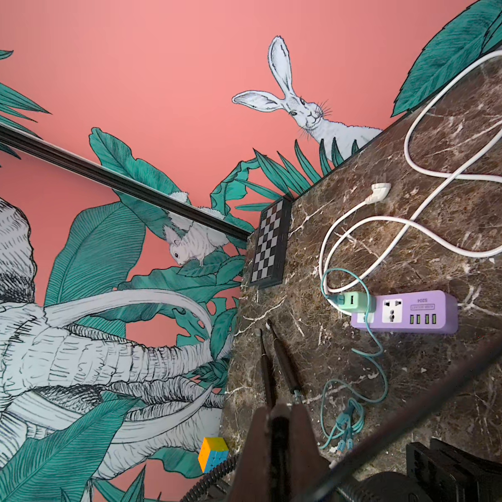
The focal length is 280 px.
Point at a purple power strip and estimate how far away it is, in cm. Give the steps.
Location: (426, 311)
Endpoints: (373, 312), (457, 312)
Span in the image = 457 - 373 = 84 px
Actual span ≈ 11.5 cm
Depth = focal length × actual span / span in the image = 280 × 11.5 / 84 = 38.3 cm
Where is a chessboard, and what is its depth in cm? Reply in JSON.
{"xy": [275, 216], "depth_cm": 84.0}
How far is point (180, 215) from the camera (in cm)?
98.7
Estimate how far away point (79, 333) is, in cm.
73.7
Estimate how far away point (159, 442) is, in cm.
77.6
